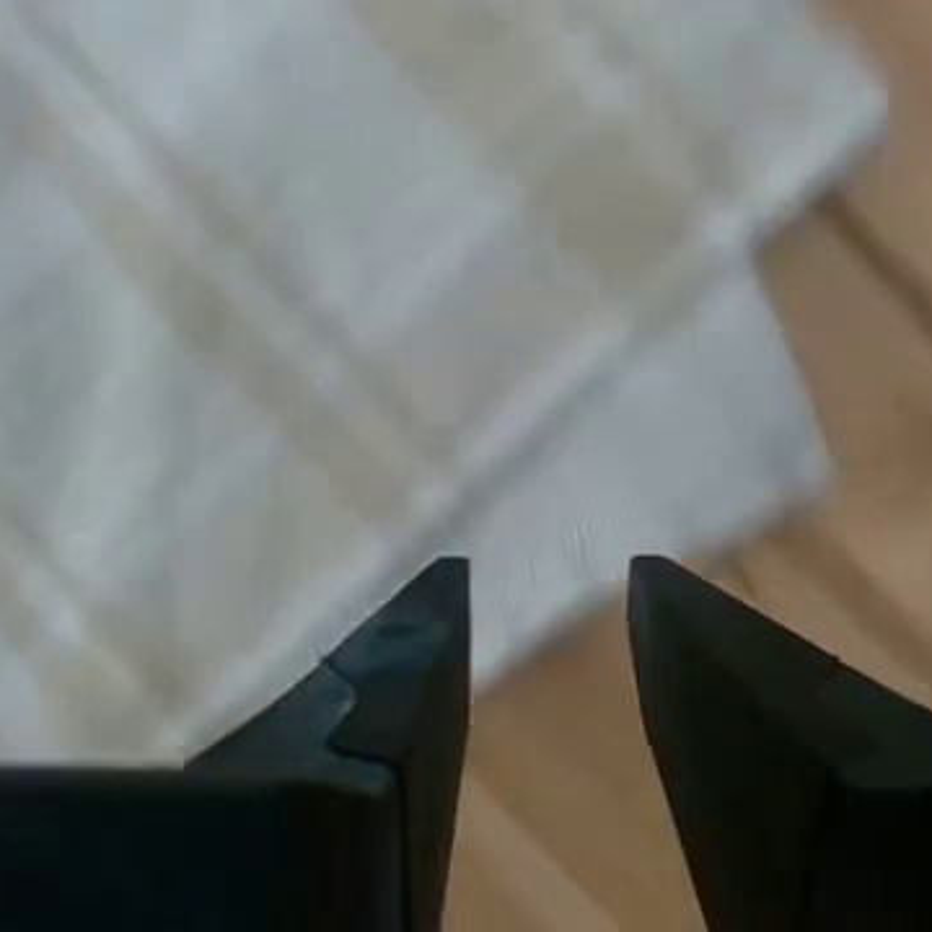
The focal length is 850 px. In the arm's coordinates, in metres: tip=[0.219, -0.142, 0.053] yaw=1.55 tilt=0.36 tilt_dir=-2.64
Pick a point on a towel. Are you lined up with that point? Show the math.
Towel: pixel (195, 306)
Going straight down, the gripper lands at: (581, 543)
Error right in the image ≈ -0.083 m
Error up in the image ≈ 0.049 m
Image right, in the arm's axes = (cos(yaw), sin(yaw)) = (cos(1.55), sin(1.55)) = (0.021, 1.000)
Image up, in the arm's axes = (-sin(yaw), cos(yaw)) = (-1.000, 0.021)
Move = error right × image right + error up × image up = -0.083 × (0.021, 1.000) + 0.049 × (-1.000, 0.021) = (-0.051, -0.082) m
Target = tip + move = (0.219, -0.142) + (-0.051, -0.082) = (0.168, -0.224) m
Distance to move = √((-0.051)² + (-0.082)²) = 0.097 m
Lined up (within 0.02 m)? 0.097 ≥ 0.02, so no
